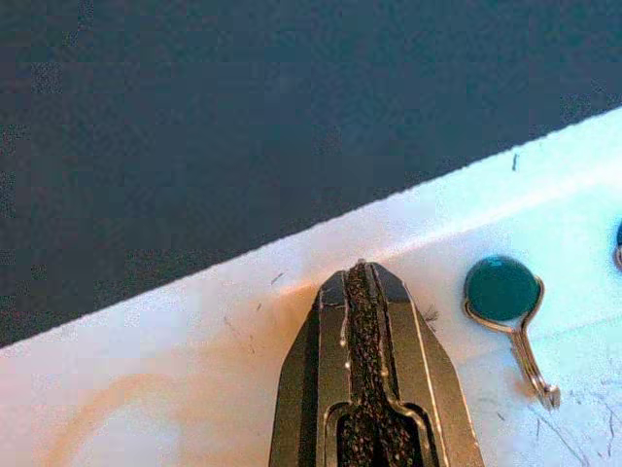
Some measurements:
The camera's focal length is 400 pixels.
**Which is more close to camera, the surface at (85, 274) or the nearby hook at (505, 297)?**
the nearby hook at (505, 297)

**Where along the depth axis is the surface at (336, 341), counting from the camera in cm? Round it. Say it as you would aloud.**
eight centimetres

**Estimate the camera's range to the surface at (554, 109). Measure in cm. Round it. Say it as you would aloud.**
eleven centimetres

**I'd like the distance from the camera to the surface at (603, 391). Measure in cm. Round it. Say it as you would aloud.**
eleven centimetres

